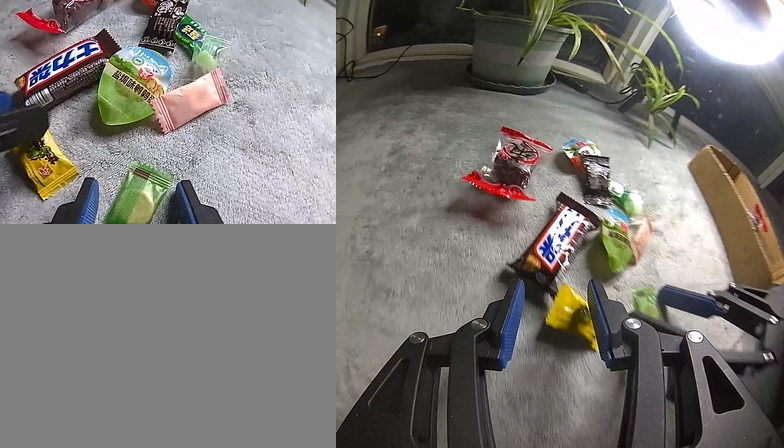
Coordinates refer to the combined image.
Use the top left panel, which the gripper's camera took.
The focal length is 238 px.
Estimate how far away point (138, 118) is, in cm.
13.5
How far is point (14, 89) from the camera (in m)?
0.165
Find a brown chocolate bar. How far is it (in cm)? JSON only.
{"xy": [67, 71], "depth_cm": 14.2}
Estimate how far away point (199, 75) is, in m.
0.146
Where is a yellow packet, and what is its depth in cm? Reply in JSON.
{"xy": [46, 165], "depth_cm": 12.9}
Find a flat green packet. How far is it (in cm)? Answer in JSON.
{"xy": [136, 207], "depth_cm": 12.4}
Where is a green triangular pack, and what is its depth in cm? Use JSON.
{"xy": [129, 90], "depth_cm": 13.4}
